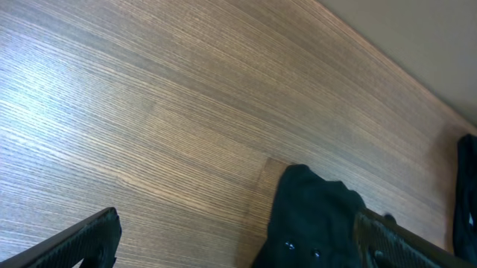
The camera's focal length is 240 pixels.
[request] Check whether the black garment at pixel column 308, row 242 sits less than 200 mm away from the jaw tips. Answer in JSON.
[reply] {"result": false}
